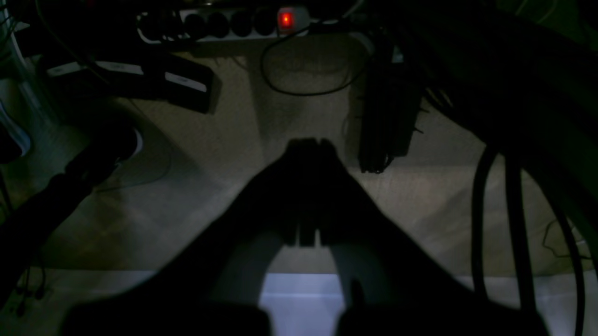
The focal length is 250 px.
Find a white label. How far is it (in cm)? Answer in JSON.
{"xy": [175, 78], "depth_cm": 58.1}
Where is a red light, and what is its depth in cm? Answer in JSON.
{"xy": [285, 17], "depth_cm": 43.3}
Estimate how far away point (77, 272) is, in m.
1.175
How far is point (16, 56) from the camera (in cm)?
53.1
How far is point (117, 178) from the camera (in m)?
0.855
